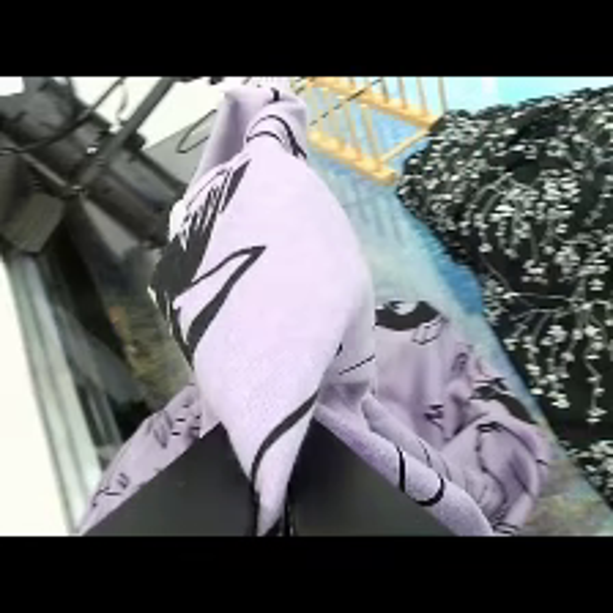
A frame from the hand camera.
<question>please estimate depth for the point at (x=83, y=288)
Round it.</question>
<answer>87 cm.</answer>
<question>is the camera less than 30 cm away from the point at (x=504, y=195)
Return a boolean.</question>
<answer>False</answer>
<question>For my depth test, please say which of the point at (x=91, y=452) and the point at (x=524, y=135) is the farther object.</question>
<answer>The point at (x=91, y=452).</answer>
